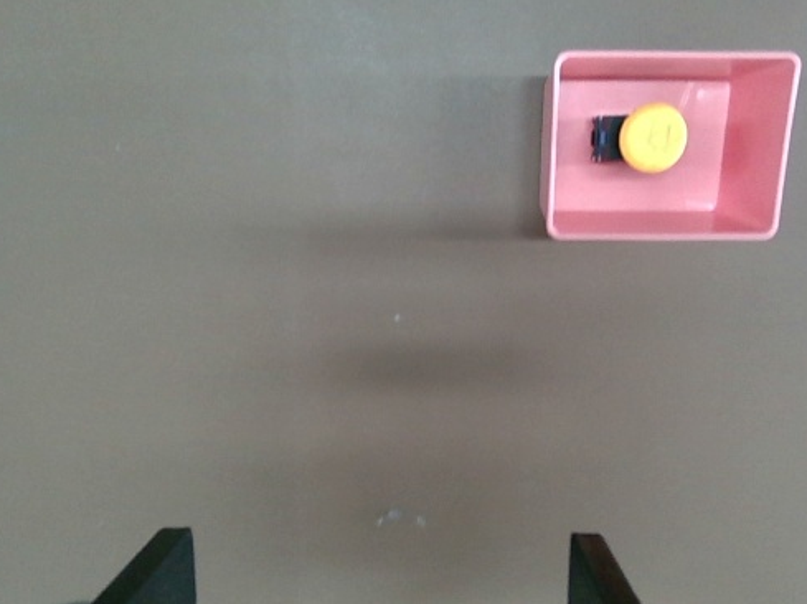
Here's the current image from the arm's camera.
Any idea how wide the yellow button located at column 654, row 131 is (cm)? 4.0 centimetres.
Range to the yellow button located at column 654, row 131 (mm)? 368 millimetres.
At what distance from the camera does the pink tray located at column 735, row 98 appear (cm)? 42.9 centimetres.
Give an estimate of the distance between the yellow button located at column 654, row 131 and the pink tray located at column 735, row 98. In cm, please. 10.6 centimetres.
